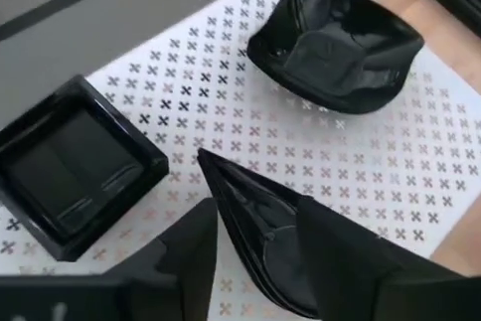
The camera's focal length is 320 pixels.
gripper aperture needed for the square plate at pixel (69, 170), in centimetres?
It's about 6.2 centimetres across.
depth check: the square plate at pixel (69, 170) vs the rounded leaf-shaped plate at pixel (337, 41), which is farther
The rounded leaf-shaped plate, it's more distant.
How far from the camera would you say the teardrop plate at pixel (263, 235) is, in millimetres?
It's roughly 142 millimetres from the lens.
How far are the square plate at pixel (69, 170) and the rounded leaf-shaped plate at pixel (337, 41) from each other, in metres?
About 0.169 metres.
